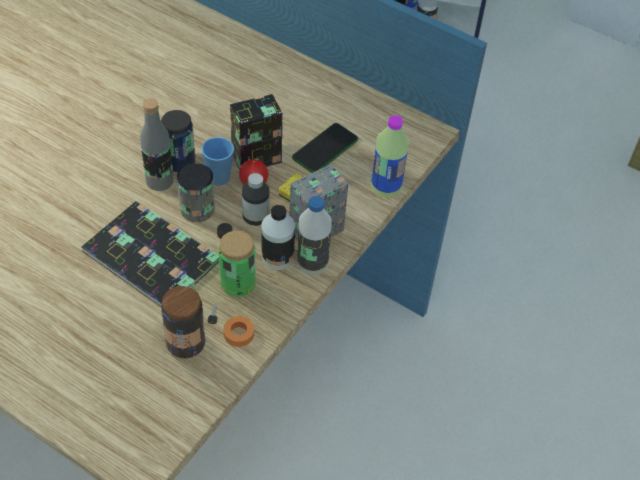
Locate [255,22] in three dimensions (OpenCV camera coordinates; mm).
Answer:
(-159, -537, 2489)

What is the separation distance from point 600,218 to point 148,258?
1682 mm

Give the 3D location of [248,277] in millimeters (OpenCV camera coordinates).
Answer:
(-139, 73, 1962)

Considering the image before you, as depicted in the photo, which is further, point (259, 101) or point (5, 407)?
point (259, 101)

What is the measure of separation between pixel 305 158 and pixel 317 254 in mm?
321

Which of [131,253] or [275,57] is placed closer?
[131,253]

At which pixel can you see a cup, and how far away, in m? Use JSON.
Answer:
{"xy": [218, 158], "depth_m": 2.188}

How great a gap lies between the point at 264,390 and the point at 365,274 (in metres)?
0.464

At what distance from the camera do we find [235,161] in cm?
222.8

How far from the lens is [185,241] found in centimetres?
206.9

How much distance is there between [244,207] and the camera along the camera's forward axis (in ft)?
6.863

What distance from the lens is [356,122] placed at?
2324 millimetres

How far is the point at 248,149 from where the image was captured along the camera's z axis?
2160 mm

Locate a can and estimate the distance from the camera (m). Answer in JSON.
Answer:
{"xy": [196, 192], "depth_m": 2.041}

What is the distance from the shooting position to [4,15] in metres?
2.503

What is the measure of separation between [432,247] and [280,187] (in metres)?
0.654

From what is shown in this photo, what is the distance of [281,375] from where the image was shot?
109.19 inches

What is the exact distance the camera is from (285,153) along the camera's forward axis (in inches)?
88.74

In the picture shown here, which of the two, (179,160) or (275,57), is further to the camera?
(275,57)
